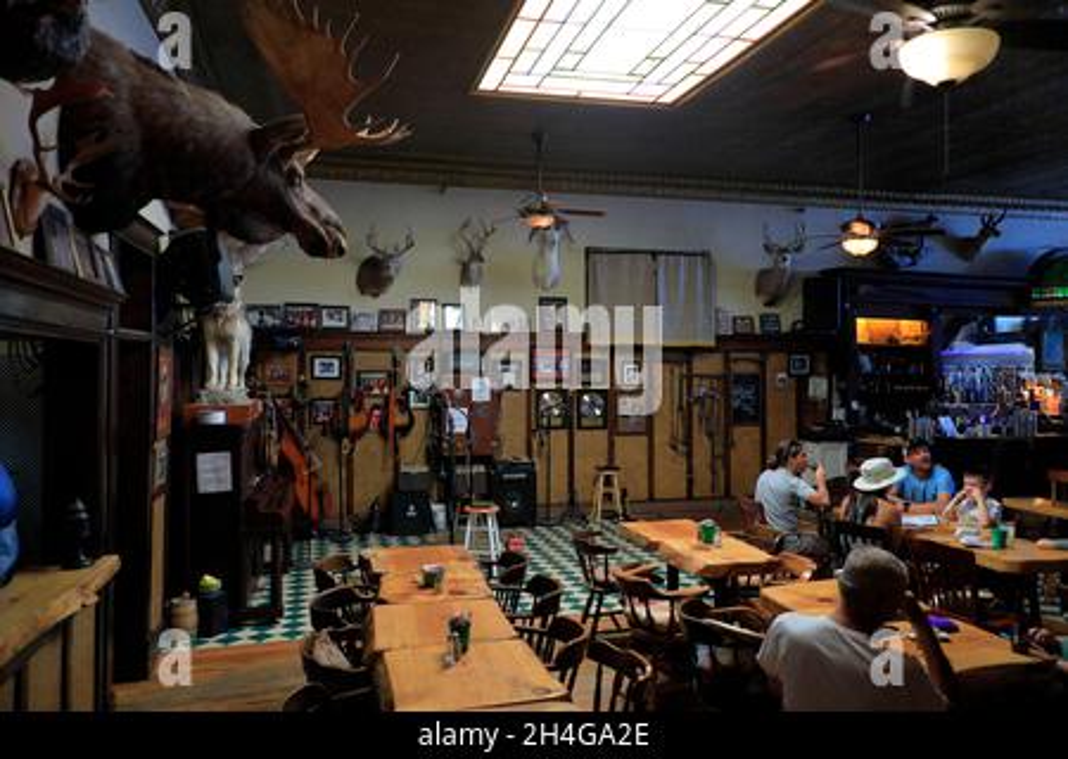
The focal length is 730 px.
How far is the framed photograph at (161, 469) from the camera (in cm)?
506.6
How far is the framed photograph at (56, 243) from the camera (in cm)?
283.0
